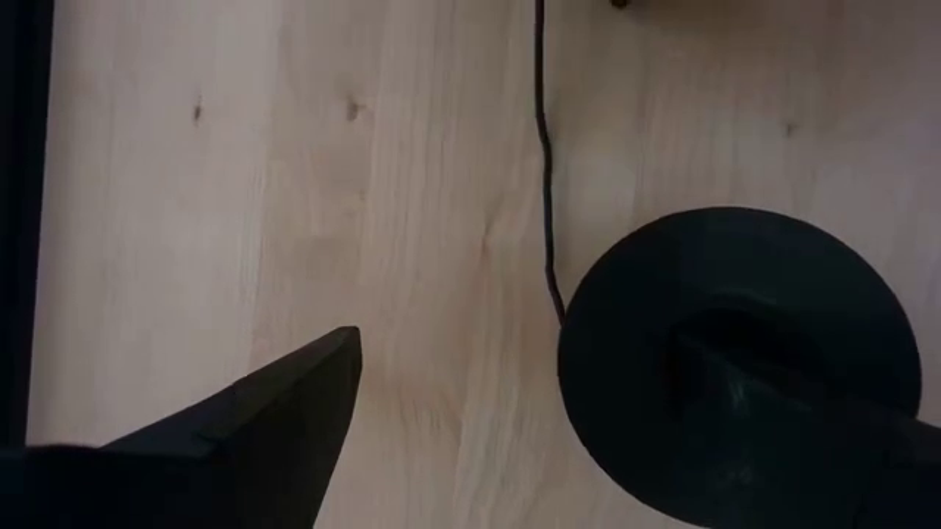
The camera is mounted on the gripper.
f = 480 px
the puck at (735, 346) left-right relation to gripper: Right.
